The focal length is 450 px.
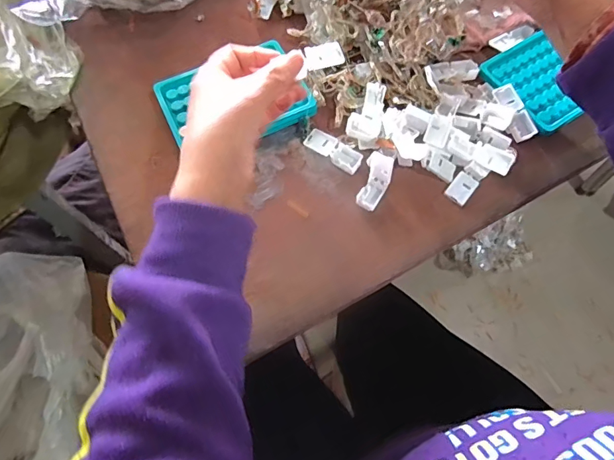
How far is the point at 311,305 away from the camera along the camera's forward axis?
36.0cm

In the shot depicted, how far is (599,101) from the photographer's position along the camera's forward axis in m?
0.30

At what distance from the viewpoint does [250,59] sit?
0.34 m

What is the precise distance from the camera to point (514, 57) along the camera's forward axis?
43.2 centimetres

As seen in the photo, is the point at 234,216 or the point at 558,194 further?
the point at 558,194

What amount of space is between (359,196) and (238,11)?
27.2 centimetres

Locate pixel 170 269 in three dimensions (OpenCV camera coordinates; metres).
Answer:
(-0.080, 0.022, 0.270)

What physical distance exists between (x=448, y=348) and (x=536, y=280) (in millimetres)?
631

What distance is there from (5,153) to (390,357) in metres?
0.52

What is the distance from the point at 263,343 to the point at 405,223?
0.503 feet

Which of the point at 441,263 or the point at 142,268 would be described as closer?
the point at 142,268

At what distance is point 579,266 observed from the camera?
1052 mm

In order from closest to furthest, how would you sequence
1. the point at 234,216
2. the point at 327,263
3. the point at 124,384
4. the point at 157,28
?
the point at 124,384 < the point at 234,216 < the point at 327,263 < the point at 157,28

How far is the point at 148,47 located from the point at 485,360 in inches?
21.74

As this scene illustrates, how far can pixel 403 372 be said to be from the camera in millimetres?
595

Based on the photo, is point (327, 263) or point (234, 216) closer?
point (234, 216)

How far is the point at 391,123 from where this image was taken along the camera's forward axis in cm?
39.7

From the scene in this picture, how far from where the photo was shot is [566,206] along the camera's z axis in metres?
1.01

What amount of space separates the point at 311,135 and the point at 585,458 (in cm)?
30.6

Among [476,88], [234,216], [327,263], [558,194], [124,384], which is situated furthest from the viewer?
[558,194]

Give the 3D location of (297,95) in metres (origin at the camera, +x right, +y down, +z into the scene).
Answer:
(-0.007, -0.104, 0.334)

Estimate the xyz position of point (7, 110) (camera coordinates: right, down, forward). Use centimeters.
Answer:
(-29.1, -11.7, 43.4)

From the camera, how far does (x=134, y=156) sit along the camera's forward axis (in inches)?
16.55
